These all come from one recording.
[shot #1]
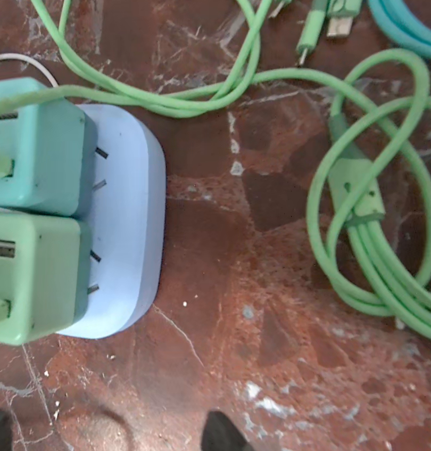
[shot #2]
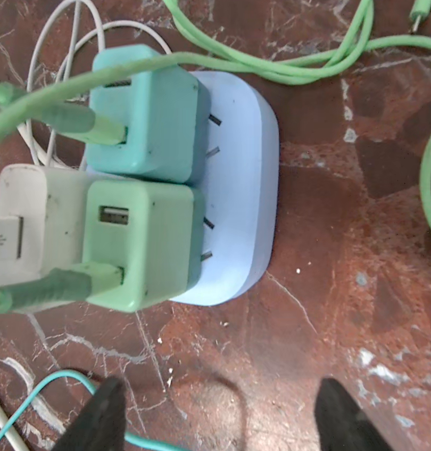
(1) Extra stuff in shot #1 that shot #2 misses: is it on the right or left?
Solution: right
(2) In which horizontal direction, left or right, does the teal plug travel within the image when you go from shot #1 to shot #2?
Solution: right
